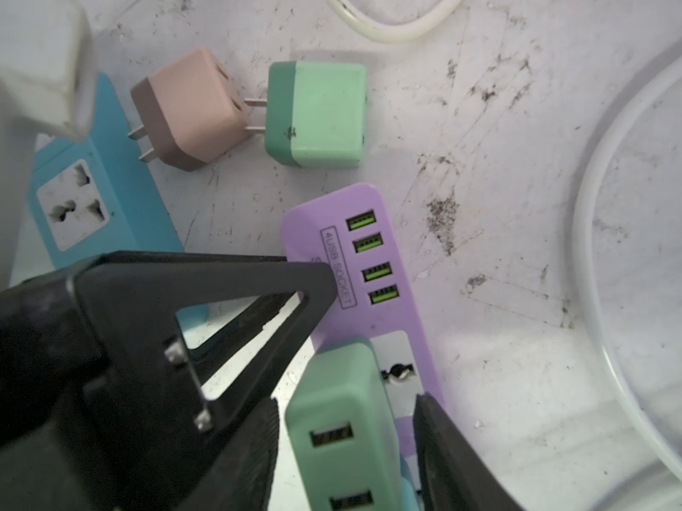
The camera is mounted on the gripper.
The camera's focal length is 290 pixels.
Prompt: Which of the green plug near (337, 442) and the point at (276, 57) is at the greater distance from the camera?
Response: point at (276, 57)

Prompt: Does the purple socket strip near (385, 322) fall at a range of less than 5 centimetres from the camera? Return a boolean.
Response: False

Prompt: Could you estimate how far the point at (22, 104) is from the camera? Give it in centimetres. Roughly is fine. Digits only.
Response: 7

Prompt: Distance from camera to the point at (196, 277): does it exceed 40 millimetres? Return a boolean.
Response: True

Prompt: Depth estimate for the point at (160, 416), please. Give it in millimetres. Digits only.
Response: 73

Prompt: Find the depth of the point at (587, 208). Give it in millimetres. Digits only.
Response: 135

